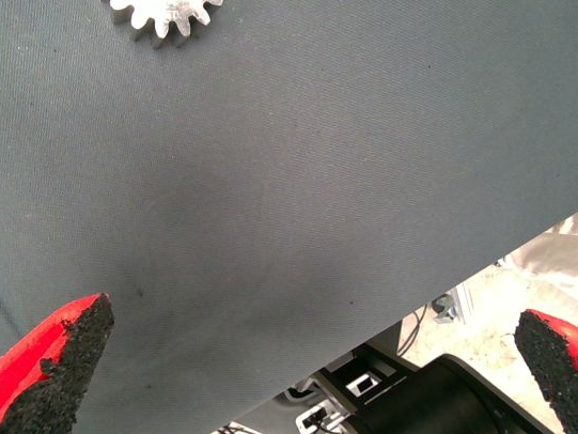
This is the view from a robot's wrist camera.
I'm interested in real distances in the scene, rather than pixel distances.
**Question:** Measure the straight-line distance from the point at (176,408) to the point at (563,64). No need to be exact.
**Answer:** 11 inches

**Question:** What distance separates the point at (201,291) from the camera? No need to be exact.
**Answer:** 7 inches

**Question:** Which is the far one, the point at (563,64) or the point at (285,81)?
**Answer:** The point at (563,64)

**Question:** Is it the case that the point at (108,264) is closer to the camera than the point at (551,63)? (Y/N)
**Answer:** Y

